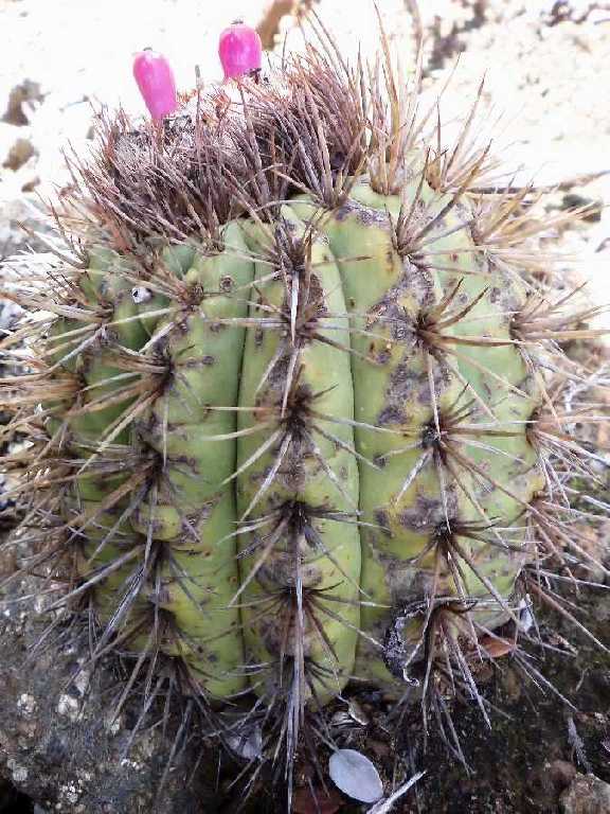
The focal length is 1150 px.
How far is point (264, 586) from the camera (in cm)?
29.9
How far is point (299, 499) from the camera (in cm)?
28.2
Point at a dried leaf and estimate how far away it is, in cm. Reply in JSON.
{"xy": [355, 776], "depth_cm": 32.6}
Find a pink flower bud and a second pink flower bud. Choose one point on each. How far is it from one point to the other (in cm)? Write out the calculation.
Pink flower bud: pixel (156, 83), depth: about 32.8 cm
Second pink flower bud: pixel (239, 51), depth: about 33.2 cm
Offset in the image plane: about 2.6 cm
Depth offset = 33.2 - 32.8 = 0.4 cm
Total distance = sqrt(offset in the image plane^2 + depth offset^2) = sqrt(2.6^2 + 0.4^2) = 2.6 cm
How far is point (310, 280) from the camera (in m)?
0.277
